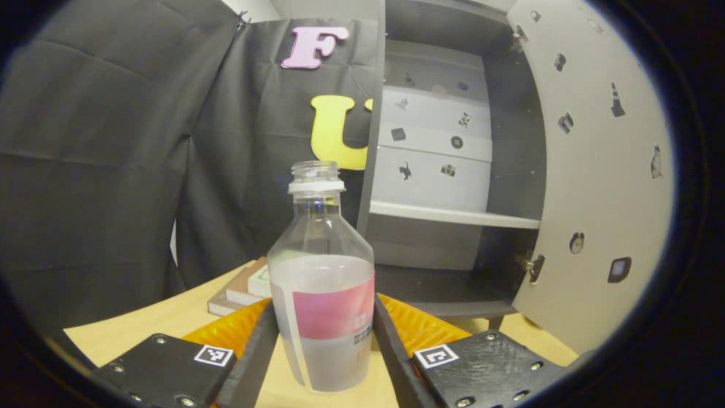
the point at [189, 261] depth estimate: 85.3 centimetres
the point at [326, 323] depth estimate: 10.1 centimetres
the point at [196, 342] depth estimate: 7.0 centimetres
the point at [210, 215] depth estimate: 83.6 centimetres
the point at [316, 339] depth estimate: 10.2 centimetres
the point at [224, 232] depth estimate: 85.4 centimetres
